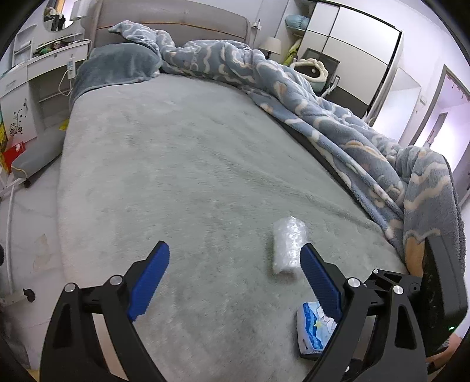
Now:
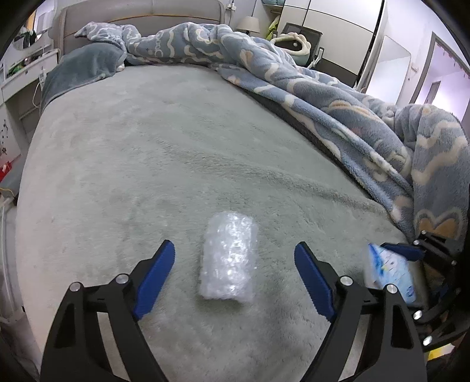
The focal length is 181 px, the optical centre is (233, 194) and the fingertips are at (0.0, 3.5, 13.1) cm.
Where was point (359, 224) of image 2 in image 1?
[362, 237]
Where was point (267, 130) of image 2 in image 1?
[298, 159]
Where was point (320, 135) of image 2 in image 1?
[336, 167]
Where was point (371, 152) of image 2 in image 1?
[374, 184]
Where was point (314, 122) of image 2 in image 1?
[333, 157]
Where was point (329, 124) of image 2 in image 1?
[345, 160]
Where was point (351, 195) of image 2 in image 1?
[357, 216]
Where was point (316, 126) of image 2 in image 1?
[334, 160]
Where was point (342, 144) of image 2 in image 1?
[353, 176]
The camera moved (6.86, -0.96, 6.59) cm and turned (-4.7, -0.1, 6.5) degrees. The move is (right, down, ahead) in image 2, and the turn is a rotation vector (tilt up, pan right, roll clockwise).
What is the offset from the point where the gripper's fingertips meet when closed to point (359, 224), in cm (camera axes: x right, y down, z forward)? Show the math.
In image 1: (362, 237)
Lens distortion: too large to triangulate
Depth by eye ≈ 18.2 cm
Right of the camera ≈ 15.7 cm
Down from the camera ≈ 3.8 cm
From the fingertips = (right, down, depth) − fingertips = (15.7, 3.8, 18.2) − (0.0, 3.5, 13.1) = (15.7, 0.3, 5.1) cm
Would the fingertips close on that exact spot? no
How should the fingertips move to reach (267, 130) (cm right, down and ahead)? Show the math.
In image 1: (298, 159)
Lens distortion: too large to triangulate
Depth by eye ≈ 28.5 cm
Right of the camera ≈ 5.6 cm
Down from the camera ≈ -10.8 cm
From the fingertips = (right, down, depth) − fingertips = (5.6, -10.8, 28.5) − (0.0, 3.5, 13.1) = (5.6, -14.3, 15.4) cm
Would the fingertips close on that exact spot? no
